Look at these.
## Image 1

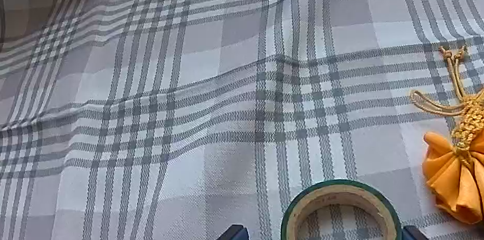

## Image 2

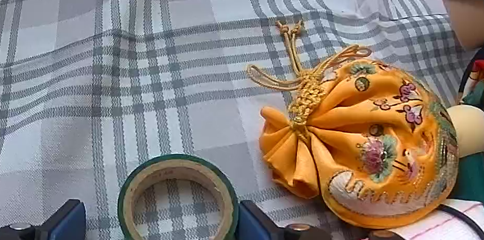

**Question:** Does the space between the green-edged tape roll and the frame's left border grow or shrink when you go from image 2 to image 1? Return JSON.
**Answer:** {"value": "grow"}

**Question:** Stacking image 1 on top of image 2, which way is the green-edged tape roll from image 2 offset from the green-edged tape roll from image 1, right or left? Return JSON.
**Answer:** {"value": "left"}

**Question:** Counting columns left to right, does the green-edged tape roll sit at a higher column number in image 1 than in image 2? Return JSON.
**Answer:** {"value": "yes"}

